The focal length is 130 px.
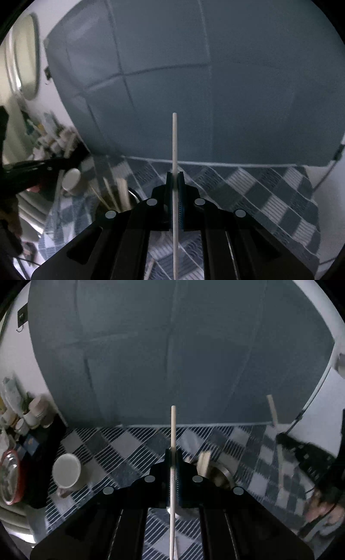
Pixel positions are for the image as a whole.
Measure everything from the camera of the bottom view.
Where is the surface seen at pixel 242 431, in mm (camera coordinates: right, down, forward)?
(293, 45, 499)

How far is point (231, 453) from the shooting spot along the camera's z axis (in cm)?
42.8

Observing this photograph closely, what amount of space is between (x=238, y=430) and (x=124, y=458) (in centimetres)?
44.6

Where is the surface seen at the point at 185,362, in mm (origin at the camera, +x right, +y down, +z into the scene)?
(32, -135, 291)

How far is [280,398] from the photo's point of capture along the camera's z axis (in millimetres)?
407

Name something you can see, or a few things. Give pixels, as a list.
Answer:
- pale chopstick [173,426]

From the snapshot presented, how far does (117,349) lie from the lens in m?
0.25

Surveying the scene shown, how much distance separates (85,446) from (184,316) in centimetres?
46.7

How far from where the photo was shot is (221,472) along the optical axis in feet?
0.72

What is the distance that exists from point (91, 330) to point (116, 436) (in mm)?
333

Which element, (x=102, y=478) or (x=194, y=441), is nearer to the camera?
(x=102, y=478)

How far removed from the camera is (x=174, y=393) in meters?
0.36

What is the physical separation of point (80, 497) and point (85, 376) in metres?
0.34

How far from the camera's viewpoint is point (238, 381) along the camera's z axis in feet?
1.12

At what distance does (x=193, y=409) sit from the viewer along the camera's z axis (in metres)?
0.42

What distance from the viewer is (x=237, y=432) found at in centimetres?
49.4

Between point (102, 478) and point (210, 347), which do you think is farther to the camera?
point (102, 478)

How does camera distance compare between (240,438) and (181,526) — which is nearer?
(181,526)
